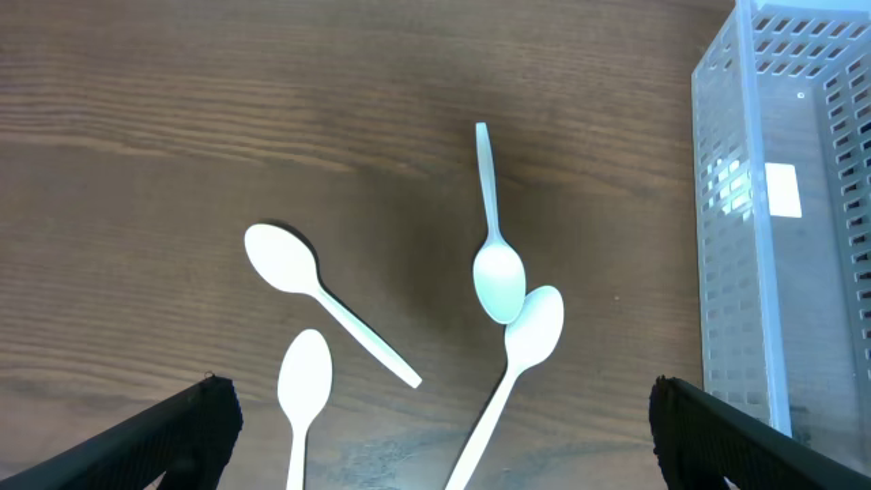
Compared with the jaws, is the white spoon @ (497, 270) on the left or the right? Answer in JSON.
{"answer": "right"}
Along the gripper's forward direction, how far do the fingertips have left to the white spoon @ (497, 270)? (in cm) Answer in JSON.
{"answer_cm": 20.8}
